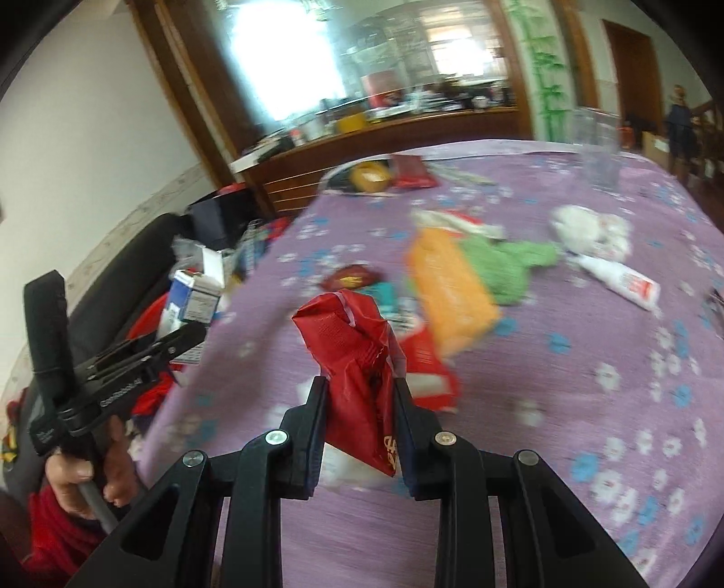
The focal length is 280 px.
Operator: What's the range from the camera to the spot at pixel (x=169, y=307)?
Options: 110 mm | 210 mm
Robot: 210 mm
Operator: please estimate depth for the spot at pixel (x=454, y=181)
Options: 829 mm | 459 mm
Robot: 459 mm
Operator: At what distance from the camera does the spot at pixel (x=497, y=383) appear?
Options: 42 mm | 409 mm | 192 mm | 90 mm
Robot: 192 mm
